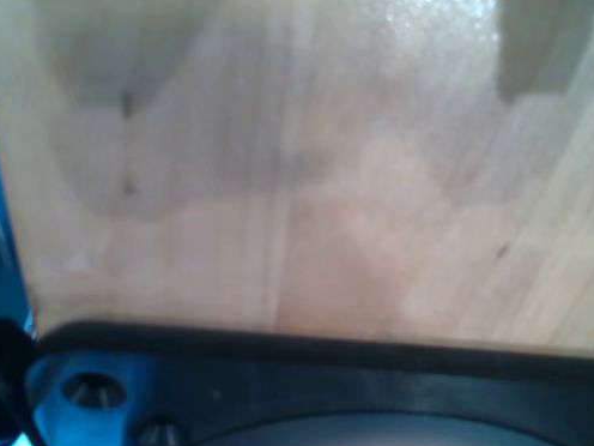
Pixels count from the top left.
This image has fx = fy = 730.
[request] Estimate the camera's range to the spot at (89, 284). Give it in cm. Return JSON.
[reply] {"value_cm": 11.8}
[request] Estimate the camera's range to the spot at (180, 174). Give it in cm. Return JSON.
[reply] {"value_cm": 10.3}
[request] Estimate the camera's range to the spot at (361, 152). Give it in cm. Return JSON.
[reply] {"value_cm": 10.1}
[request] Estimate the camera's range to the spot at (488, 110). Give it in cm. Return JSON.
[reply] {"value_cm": 9.7}
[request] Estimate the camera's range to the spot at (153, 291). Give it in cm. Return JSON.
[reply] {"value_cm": 11.9}
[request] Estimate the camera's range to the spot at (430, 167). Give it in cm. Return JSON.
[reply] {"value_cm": 10.3}
